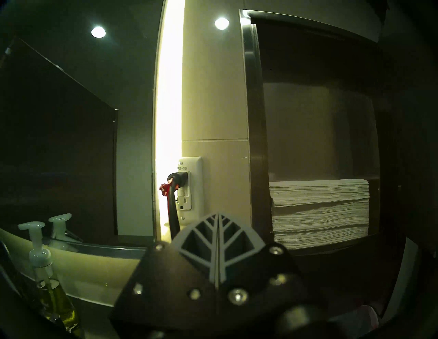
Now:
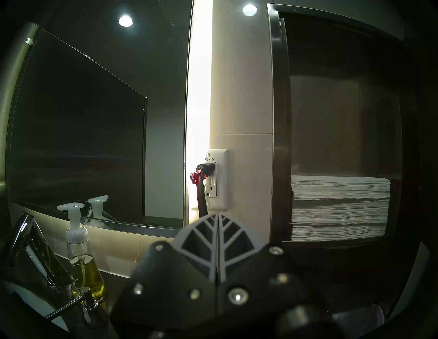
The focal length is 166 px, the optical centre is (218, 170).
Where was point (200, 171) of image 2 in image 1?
[171, 181]
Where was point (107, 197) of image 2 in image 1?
[70, 215]
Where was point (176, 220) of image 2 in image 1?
[147, 238]
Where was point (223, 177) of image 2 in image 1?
[198, 187]
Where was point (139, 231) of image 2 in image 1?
[107, 253]
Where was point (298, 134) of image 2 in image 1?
[273, 140]
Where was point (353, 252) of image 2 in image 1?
[338, 256]
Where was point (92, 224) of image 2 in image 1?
[56, 245]
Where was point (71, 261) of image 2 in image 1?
[39, 285]
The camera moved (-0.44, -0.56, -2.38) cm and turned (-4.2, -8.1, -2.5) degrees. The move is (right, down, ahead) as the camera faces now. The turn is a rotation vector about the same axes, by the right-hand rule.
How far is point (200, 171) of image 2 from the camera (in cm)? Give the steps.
Match in image 1: (171, 181)
Lens distortion: small
With the camera's turn undone = (171, 181) rotated by (4.2, 8.1, 2.5) degrees = (195, 167)
Disparity in x = 195 − 200 = -5 px, too small to triangulate
Depth ≈ 25.3 cm
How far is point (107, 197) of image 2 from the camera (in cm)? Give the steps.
Match in image 1: (70, 215)
Lens distortion: too large to triangulate
Depth ≈ 33.4 cm
